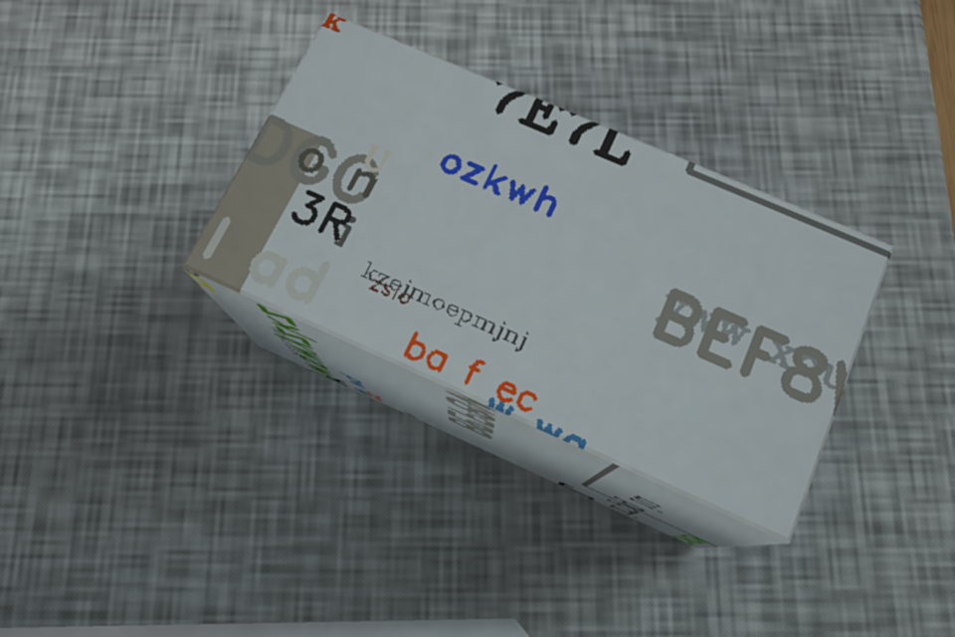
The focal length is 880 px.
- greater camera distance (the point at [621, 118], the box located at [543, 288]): the point at [621, 118]
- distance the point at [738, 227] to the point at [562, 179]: 4 cm
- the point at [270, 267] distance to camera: 19 cm
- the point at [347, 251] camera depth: 19 cm
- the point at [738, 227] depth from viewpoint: 19 cm
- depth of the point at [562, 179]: 20 cm
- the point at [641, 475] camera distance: 18 cm
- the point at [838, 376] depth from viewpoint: 18 cm
